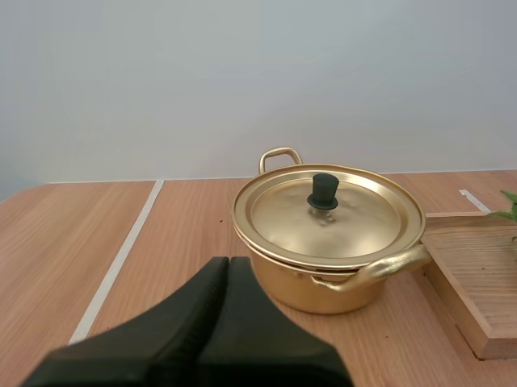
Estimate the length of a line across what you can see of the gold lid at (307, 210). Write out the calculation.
Physical span ≈ 16.3 cm
Edges: (240, 191), (415, 242)
Apparent span = sqrt((415 - 240)^2 + (242 - 191)^2) = 182 px
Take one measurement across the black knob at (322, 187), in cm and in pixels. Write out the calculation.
Physical span ≈ 3.1 cm
Edges: (321, 208), (324, 173)
Apparent span = sqrt((324 - 321)^2 + (208 - 173)^2) = 35 px
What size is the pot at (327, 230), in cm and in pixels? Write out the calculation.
Physical span ≈ 15.9 cm
Edges: (232, 210), (419, 265)
Apparent span = sqrt((419 - 232)^2 + (265 - 210)^2) = 195 px
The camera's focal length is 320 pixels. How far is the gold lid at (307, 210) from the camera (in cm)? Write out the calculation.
Distance from the camera = focal length * physical span / apparent span = 320 * 16.3 / 182 = 28.7 cm
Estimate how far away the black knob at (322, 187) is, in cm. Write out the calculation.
Distance from the camera = focal length * physical span / apparent span = 320 * 3.1 / 35 = 28.3 cm
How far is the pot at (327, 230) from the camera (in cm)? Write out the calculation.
Distance from the camera = focal length * physical span / apparent span = 320 * 15.9 / 195 = 26.1 cm
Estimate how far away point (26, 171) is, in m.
0.480
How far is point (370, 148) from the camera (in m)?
0.476
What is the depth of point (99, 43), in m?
0.391
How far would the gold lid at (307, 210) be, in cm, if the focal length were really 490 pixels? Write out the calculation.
Distance from the camera = focal length * physical span / apparent span = 490 * 16.3 / 182 = 43.9 cm
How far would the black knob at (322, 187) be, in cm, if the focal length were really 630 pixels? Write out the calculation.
Distance from the camera = focal length * physical span / apparent span = 630 * 3.1 / 35 = 55.8 cm
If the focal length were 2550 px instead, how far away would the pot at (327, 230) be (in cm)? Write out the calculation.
Distance from the camera = focal length * physical span / apparent span = 2550 * 15.9 / 195 = 207.9 cm
